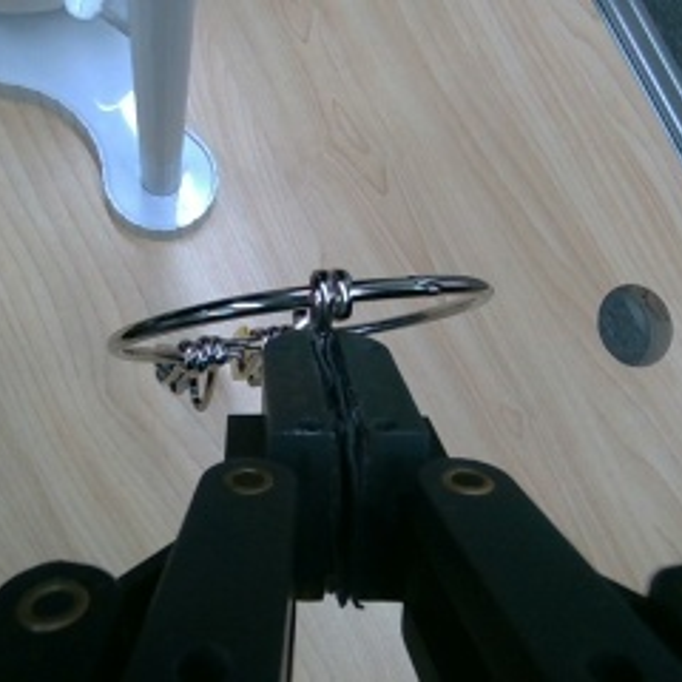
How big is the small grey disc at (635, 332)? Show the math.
Actual span ≈ 4.8 cm
Opposite edges: (635, 285), (635, 365)
Span in pixels = 365 - 285 = 80 px
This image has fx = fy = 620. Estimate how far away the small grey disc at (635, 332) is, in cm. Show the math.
Depth = focal length × actual span / span in pixels = 620 × 4.8 / 80 = 37.2 cm
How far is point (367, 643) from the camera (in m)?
0.315
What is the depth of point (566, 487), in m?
0.343
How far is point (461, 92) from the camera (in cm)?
36.0
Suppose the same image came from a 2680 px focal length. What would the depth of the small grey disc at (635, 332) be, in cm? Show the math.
Depth = focal length × actual span / span in pixels = 2680 × 4.8 / 80 = 160.8 cm
